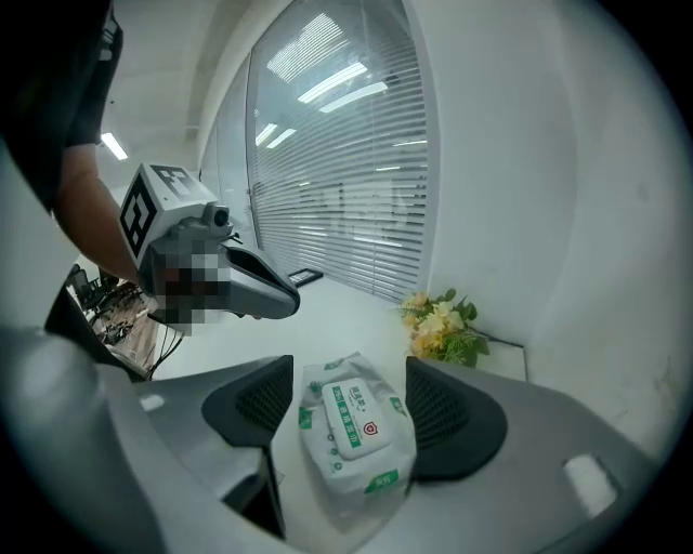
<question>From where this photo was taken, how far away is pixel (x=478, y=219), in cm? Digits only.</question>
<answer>28.1</answer>
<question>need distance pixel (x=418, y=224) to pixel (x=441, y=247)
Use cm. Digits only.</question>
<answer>8.8</answer>
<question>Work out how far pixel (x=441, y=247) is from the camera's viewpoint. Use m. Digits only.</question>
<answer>0.355</answer>
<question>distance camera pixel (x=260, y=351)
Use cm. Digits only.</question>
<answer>32.4</answer>
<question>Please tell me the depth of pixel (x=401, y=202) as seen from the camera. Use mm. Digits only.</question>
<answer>409</answer>
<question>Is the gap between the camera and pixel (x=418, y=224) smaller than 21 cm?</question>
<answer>No</answer>
